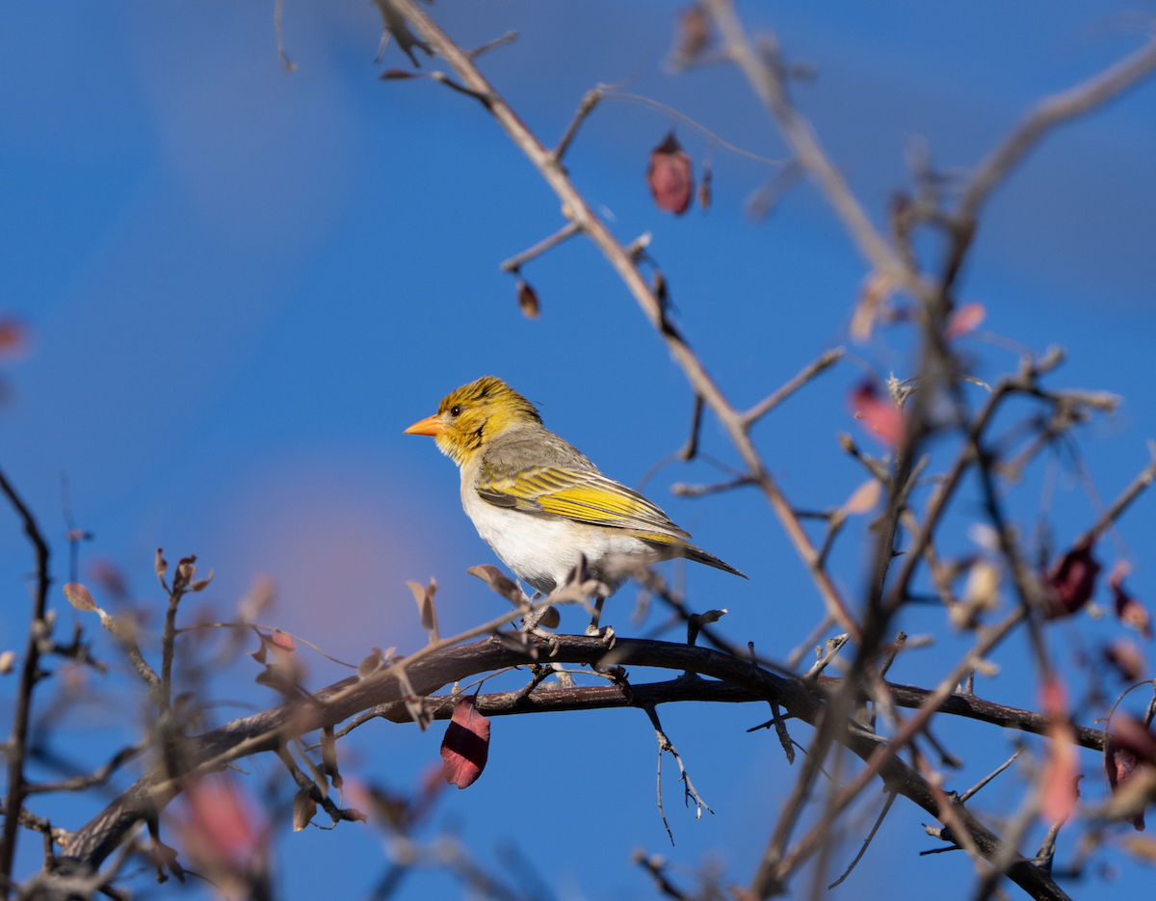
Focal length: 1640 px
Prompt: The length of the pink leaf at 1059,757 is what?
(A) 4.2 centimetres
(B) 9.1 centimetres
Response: A

